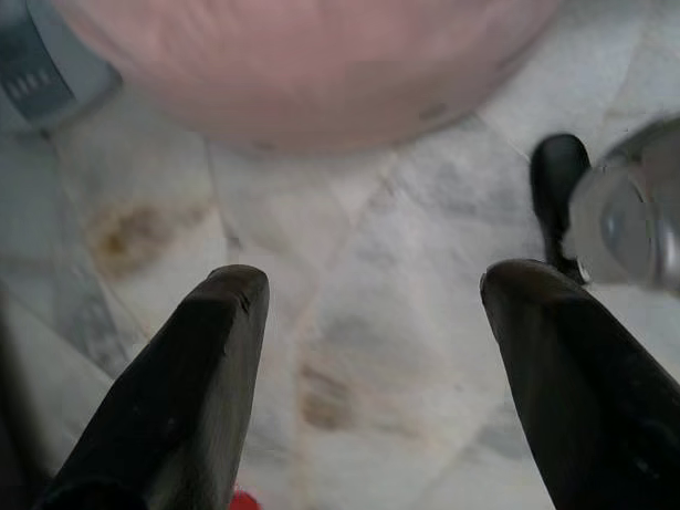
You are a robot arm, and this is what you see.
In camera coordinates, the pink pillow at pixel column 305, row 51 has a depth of 0.351m.
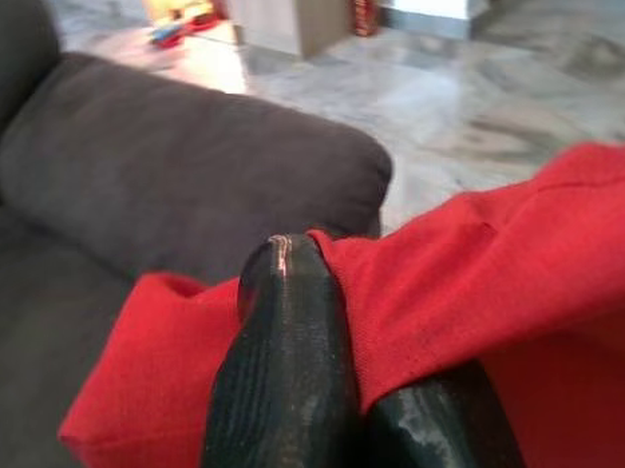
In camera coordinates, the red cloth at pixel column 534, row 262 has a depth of 0.064m.
